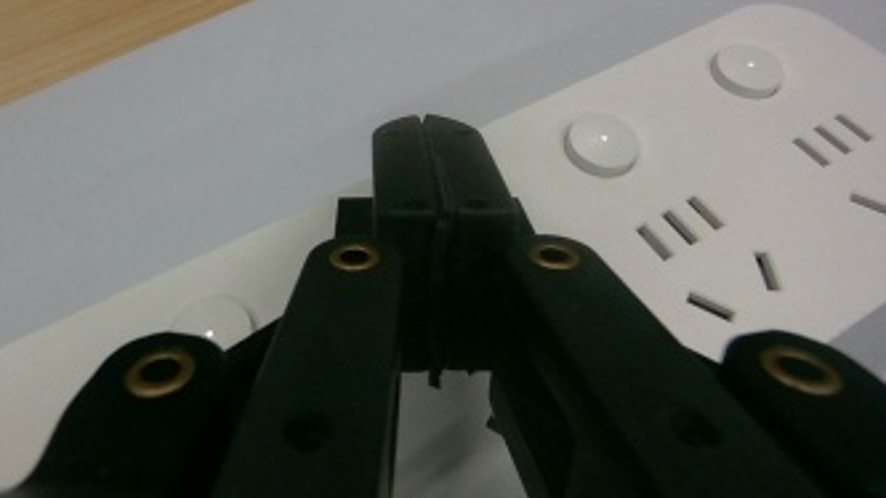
Reading the photo right to left like a line of Arabic text, do you come to the round white button seen at [599, 142] after or before the photo's centre?
[a] after
[b] before
[b] before
To crop this photo so the power strip seen at [751, 206] stays in but the round white button seen at [599, 142] is cut off, which side should I trim from, left or right?
[a] left
[b] right
[a] left
If the image were rotated by two quarter turns, would the power strip seen at [751, 206] sit on the left or right?
[a] left
[b] right
[a] left
